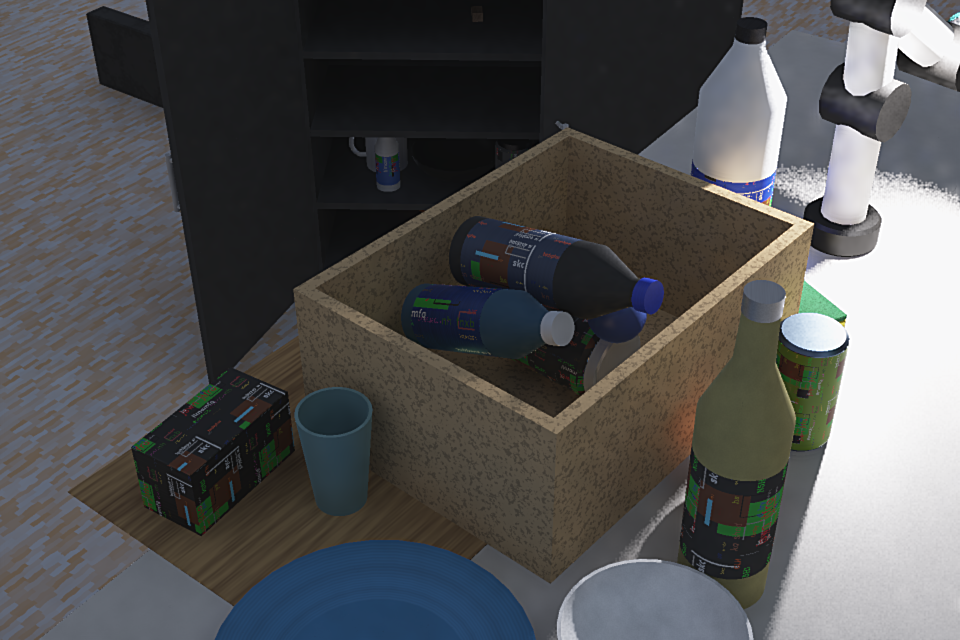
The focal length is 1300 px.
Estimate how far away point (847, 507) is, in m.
1.183
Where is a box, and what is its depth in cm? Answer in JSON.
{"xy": [214, 450], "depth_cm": 113.5}
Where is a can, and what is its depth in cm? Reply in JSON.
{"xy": [812, 374], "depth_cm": 118.3}
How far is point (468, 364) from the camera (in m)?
1.346
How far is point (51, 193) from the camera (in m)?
3.129
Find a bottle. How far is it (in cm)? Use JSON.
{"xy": [549, 269], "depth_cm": 116.2}
